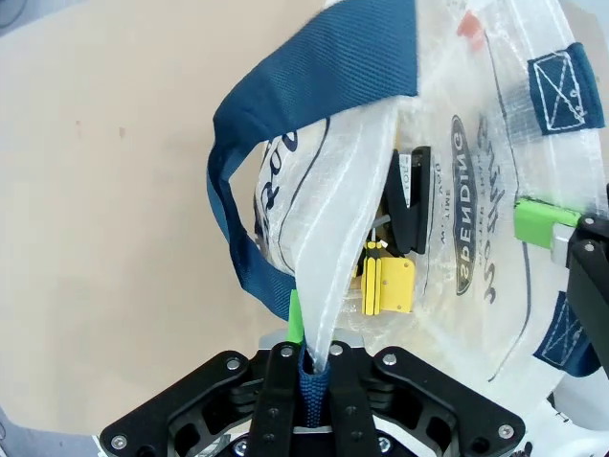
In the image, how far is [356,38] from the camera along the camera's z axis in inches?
3.57

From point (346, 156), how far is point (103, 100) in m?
0.348

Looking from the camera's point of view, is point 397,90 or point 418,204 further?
point 418,204

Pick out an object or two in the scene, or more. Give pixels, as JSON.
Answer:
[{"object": "navy oval logo", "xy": [464, 214]}, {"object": "bag", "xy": [506, 113]}]

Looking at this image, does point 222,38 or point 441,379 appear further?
point 222,38

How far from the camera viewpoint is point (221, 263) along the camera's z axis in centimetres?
37.7

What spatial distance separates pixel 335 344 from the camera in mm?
116

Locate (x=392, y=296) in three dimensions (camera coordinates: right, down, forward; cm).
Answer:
(9.2, 7.1, 35.4)

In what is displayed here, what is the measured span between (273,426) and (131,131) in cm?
35.9

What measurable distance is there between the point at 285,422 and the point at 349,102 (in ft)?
0.307

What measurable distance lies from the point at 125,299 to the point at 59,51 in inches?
12.68

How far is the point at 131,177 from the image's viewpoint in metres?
0.351

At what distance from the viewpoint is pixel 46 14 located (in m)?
0.298

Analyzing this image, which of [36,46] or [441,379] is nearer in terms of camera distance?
[441,379]

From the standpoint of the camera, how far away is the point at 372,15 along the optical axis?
8.5 centimetres

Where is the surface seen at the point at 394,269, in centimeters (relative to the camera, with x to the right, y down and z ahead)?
(9.2, 4.2, 34.6)

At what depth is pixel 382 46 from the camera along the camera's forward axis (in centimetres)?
8.9

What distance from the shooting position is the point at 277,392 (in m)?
0.090
